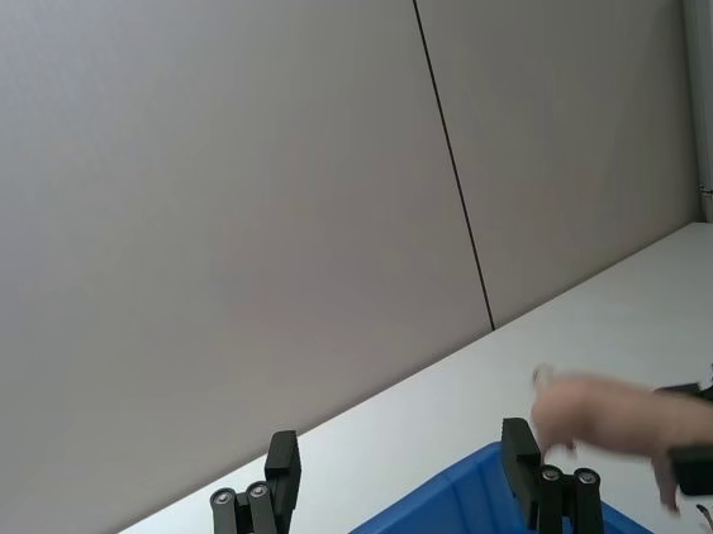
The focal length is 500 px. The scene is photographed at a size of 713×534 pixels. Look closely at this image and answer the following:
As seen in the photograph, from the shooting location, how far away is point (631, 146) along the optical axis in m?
0.712

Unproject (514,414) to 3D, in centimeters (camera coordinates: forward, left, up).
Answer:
(47.9, -15.4, -14.4)

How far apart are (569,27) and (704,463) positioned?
61.2cm

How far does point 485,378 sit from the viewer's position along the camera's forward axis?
0.551m

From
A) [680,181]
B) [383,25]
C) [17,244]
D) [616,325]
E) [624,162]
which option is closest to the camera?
[17,244]

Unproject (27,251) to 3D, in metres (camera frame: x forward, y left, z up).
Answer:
(0.428, 0.278, 0.013)

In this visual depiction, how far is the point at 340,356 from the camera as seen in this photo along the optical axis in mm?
567

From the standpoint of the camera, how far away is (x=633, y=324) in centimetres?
56.5

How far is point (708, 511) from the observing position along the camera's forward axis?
1.041 feet

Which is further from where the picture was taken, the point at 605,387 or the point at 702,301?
the point at 702,301

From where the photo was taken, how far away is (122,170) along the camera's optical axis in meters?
0.450

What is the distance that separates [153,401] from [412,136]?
0.390 m

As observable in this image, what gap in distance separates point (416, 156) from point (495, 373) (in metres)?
0.264

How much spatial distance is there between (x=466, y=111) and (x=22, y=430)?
1.828 ft

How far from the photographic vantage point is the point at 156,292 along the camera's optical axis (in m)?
0.475

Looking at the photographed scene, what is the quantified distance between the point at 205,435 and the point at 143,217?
229 millimetres

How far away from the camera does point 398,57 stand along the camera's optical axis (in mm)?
547

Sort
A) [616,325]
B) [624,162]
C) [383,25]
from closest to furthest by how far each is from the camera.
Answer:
[383,25]
[616,325]
[624,162]

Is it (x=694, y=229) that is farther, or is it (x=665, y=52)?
(x=694, y=229)

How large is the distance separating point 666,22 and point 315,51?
1.786ft

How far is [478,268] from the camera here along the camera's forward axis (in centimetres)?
63.3

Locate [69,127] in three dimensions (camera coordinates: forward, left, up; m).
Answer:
(0.429, 0.243, 0.119)
